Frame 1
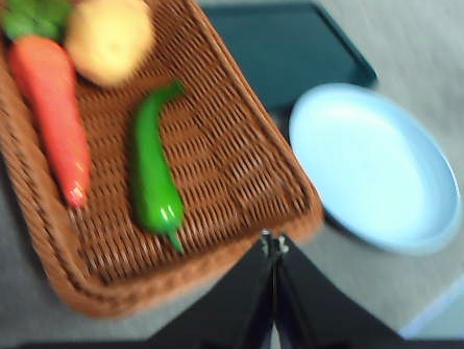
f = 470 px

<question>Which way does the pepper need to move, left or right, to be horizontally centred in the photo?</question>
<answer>right</answer>
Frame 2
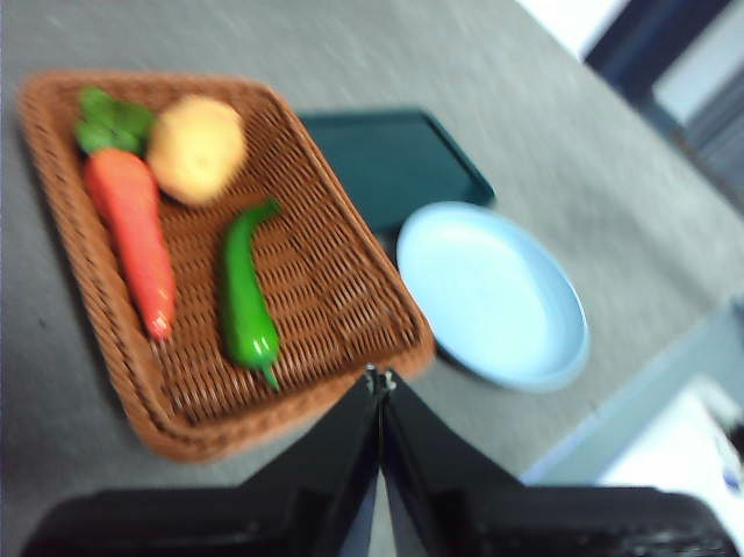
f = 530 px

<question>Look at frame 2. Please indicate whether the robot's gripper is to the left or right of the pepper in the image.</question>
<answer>right</answer>
